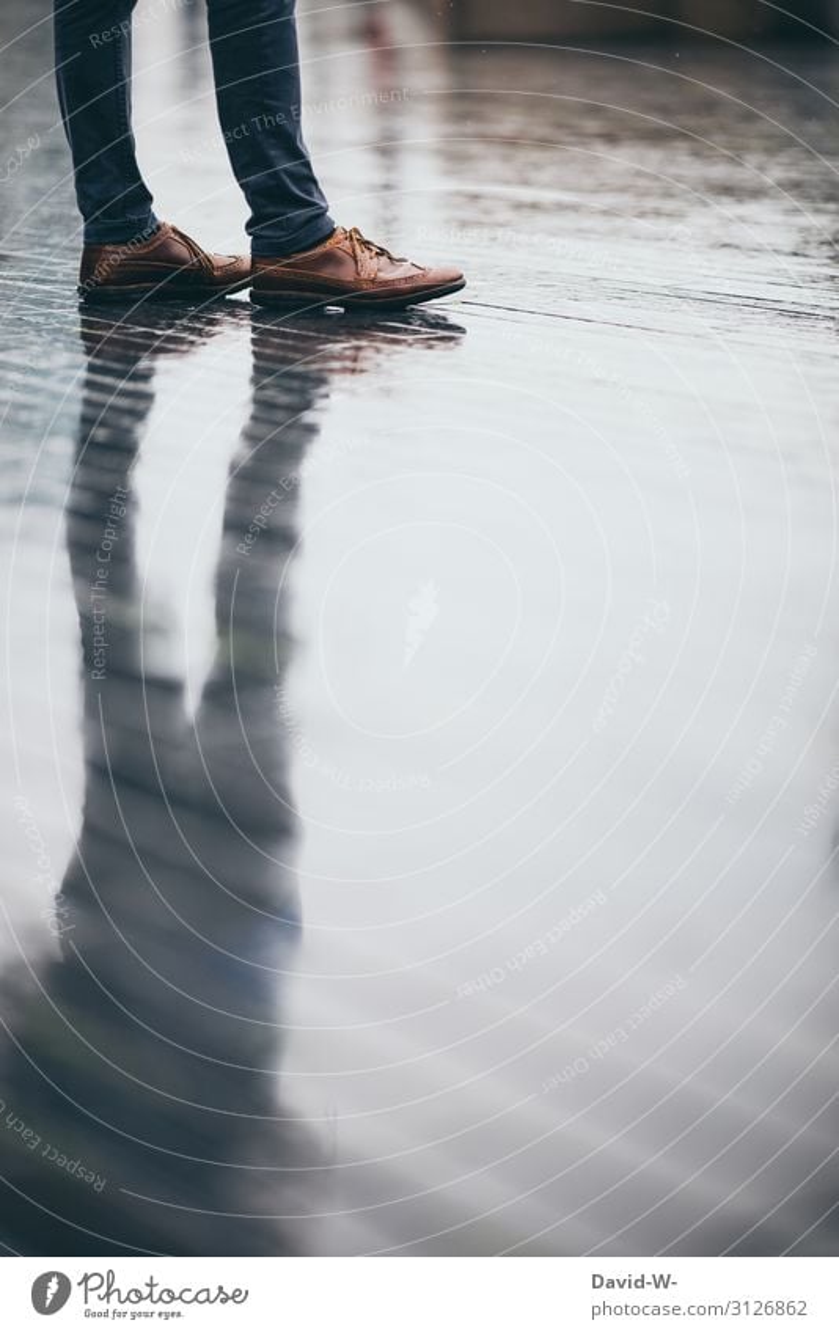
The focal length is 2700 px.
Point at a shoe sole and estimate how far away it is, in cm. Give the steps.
Position in the image: (354, 297)
Opposite edges: (252, 300), (462, 289)
Span in the image = √((462 - 252)² + (300 - 289)²) = 210 px
Real span ≈ 28.7 cm
Distance from the camera = focal length × real span / span in the image = 2700 × 28.7 / 210 = 369.0 cm
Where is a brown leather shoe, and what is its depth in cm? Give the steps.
Position in the image: (351, 275)
Opposite edges: (253, 274), (465, 280)
Span in the image = √((465 - 253)² + (280 - 274)²) = 212 px
Real span ≈ 28.8 cm
Distance from the camera = focal length × real span / span in the image = 2700 × 28.8 / 212 = 366.8 cm
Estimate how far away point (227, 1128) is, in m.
2.129
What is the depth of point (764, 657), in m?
2.623
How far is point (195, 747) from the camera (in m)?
2.516
